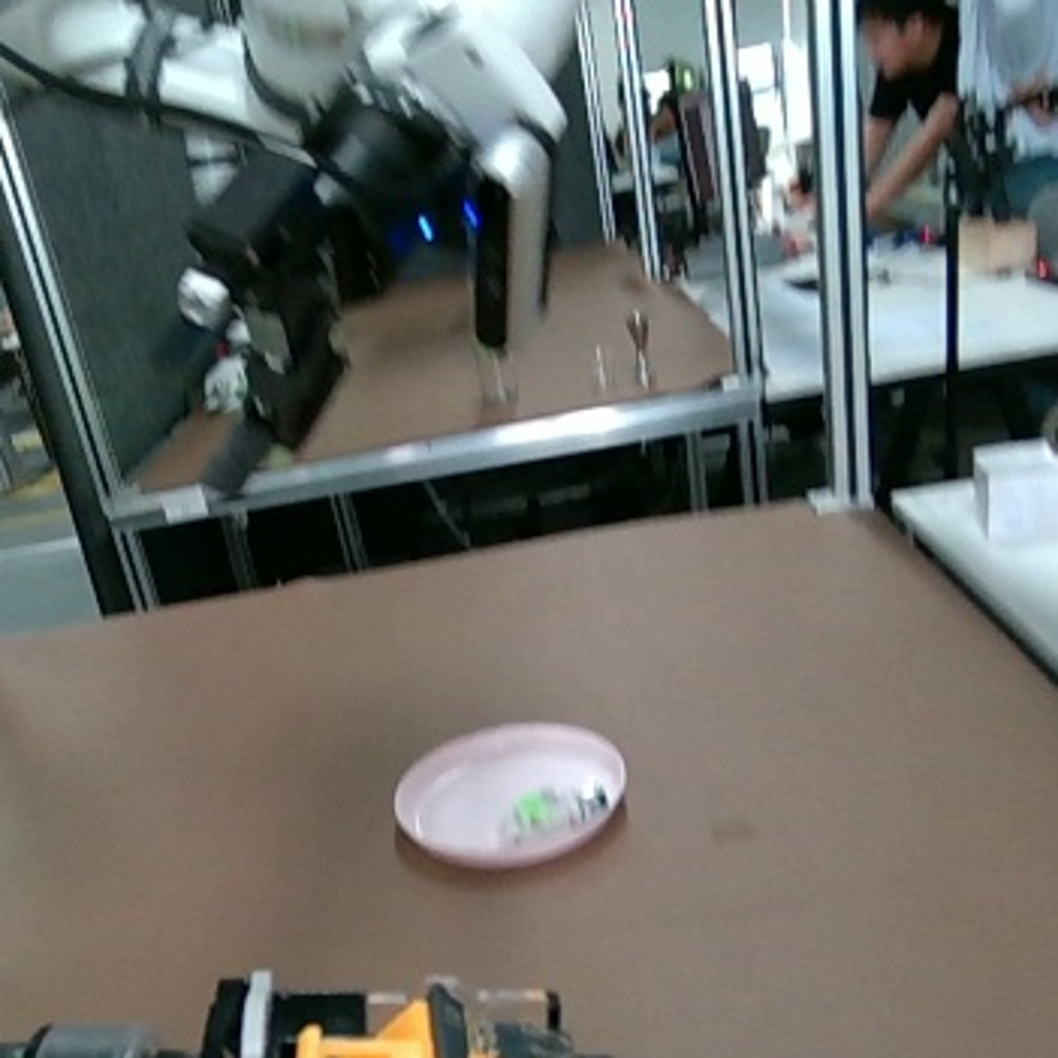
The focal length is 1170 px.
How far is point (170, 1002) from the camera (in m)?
0.792
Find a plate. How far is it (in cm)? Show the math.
Pixel: (501, 797)
Endpoints: (396, 795), (622, 795)
Apparent span = 622 - 396 = 226 px
True span ≈ 18.0 cm
Distance = focal length × true span / apparent span = 1170 × 18.0 / 226 = 93.2 cm
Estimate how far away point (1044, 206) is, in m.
2.336
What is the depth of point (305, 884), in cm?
88.8
